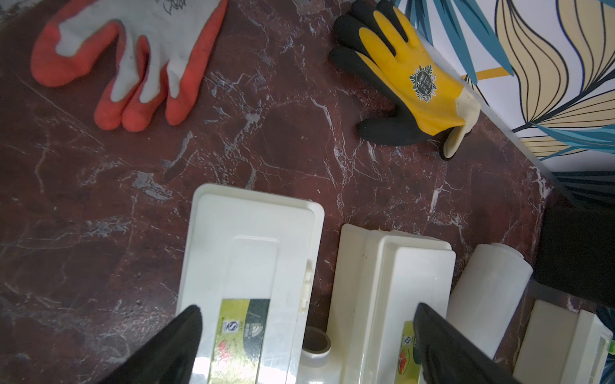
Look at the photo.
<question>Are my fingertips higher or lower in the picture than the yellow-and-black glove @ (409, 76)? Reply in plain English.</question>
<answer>The fingertips are lower in the picture.</answer>
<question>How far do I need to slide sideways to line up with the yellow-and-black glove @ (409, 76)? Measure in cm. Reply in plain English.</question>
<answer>The lateral offset of the yellow-and-black glove @ (409, 76) from the gripper fingertips is 12.3 centimeters to the right.</answer>
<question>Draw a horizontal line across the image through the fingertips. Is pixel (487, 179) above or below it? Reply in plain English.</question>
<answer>In the image, pixel (487, 179) is above the fingertips.</answer>
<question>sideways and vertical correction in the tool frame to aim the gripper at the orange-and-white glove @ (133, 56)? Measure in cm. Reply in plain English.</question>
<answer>The in-plane displacement from the gripper axis to the orange-and-white glove @ (133, 56) amounts to 13.3 centimeters to the left and 10.0 centimeters up.</answer>
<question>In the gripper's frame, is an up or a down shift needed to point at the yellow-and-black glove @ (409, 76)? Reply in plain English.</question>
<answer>For pointing at the yellow-and-black glove @ (409, 76), the required vertical shift in the tool frame is up.</answer>
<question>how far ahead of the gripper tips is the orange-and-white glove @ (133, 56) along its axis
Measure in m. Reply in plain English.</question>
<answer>Measured along the approach axis, the fingertips are short of the orange-and-white glove @ (133, 56) by 0.129 meters.</answer>
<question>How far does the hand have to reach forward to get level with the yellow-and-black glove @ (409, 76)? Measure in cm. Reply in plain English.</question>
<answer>Ignoring sideways offset, the yellow-and-black glove @ (409, 76) is ahead of the fingertips along the gripper's axis by 22.6 centimeters.</answer>
